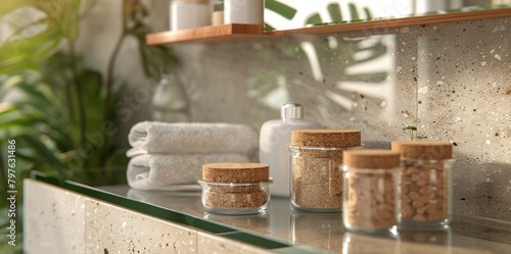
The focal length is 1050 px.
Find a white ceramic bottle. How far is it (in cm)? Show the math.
Pixel: (279, 145)
Opposite edges: (271, 193), (290, 103)
Apparent size = √((290 - 271)² + (193 - 103)²) = 92 px
Actual size ≈ 13.9 cm
Distance = focal length · actual size / apparent size = 1050 · 13.9 / 92 = 158.6 cm
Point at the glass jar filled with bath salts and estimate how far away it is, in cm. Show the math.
Pixel: (425, 184)
Opposite edges: (424, 141), (427, 229)
Apparent size = √((427 - 424)² + (229 - 141)²) = 88 px
Actual size ≈ 11.2 cm
Distance = focal length · actual size / apparent size = 1050 · 11.2 / 88 = 133.6 cm
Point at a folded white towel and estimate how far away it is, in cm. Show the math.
Pixel: (193, 138)
Opposite edges: (128, 136), (258, 140)
Apparent size = √((258 - 128)² + (140 - 136)²) = 130 px
Actual size ≈ 20.7 cm
Distance = focal length · actual size / apparent size = 1050 · 20.7 / 130 = 167.2 cm
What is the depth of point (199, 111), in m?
1.97
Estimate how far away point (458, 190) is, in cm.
146.2
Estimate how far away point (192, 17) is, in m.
1.78
